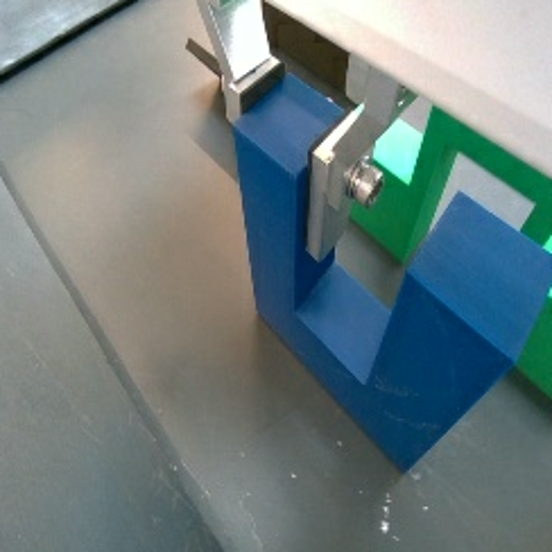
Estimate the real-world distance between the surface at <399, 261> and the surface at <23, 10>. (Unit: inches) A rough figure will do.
roughly 15 inches

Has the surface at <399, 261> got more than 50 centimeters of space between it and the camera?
No

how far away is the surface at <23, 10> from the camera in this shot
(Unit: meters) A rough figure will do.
Approximately 0.32 meters.

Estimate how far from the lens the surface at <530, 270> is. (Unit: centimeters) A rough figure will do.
Roughly 9 centimeters.

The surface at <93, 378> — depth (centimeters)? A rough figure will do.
I'd say 17 centimeters.

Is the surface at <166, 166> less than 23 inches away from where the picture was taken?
Yes

